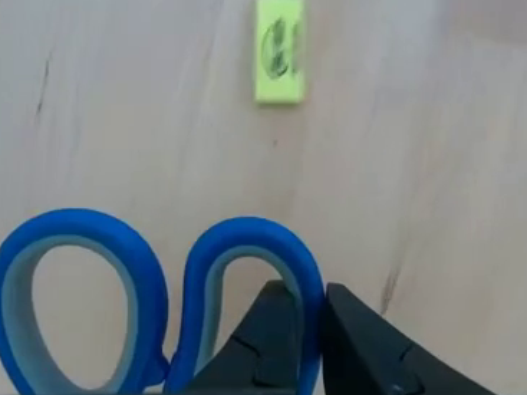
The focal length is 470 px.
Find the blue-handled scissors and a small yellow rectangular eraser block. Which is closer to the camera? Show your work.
Blue-handled scissors: at (239, 237), depth ~ 9.9 cm
Small yellow rectangular eraser block: at (280, 6), depth ~ 20.3 cm
Depths: 9.9 < 20.3
Answer: blue-handled scissors
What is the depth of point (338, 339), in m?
0.080
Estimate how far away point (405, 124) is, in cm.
20.5
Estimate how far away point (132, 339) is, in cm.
10.3
